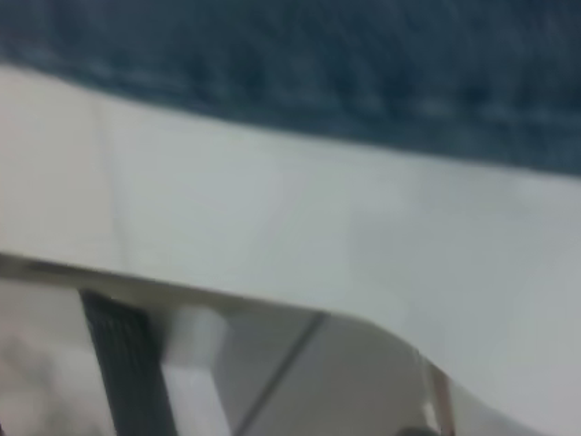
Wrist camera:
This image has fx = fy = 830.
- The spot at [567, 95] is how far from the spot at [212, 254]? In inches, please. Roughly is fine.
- The actual distance between the spot at [212, 254] and the spot at [567, 95] is close to 5 inches.
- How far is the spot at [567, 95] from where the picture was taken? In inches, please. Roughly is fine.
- The spot at [567, 95] appears at a camera distance of 6 inches.
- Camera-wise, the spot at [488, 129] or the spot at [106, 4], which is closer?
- For the spot at [488, 129] versus the spot at [106, 4], closer to the camera is the spot at [488, 129].
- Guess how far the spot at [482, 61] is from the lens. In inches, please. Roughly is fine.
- Along the camera's viewing axis, the spot at [482, 61] is 7 inches out.
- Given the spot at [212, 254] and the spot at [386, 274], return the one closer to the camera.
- Of the spot at [386, 274] and the spot at [212, 254], the one nearer the lens is the spot at [386, 274].
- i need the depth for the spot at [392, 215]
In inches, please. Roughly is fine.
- The spot at [392, 215] sits 8 inches from the camera.
